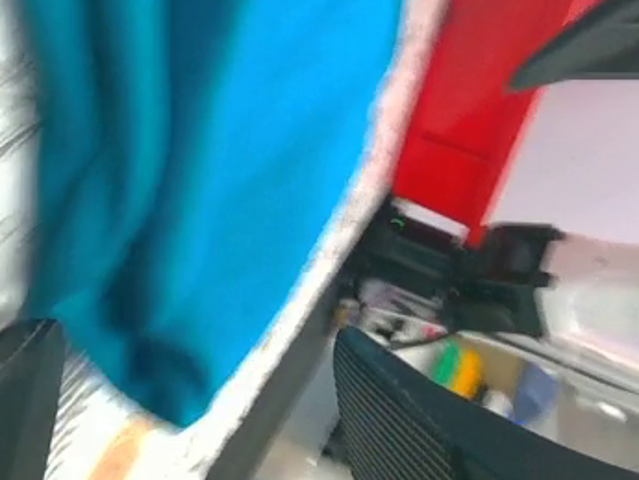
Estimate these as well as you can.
Tell me how far into the scene the point at (x=517, y=202) sits, measured from the camera.
[A] 104.6 inches
[B] 35.4 inches
[C] 50.8 inches
[D] 72.9 inches
-> B
Find out if the point at (x=406, y=423) is farther than 2 inches from the camera
[A] Yes
[B] No
-> A
Please report the distance between the lens and the point at (x=538, y=175).
[A] 34.4 inches
[B] 23.5 inches
[C] 50.3 inches
-> A
Depth ordering question: the point at (x=284, y=449) in front of the point at (x=156, y=71) relative to the camera?
[A] Yes
[B] No
-> B
The point at (x=415, y=180) vs the point at (x=75, y=404): is the first one farther from the camera?
[A] No
[B] Yes
-> B
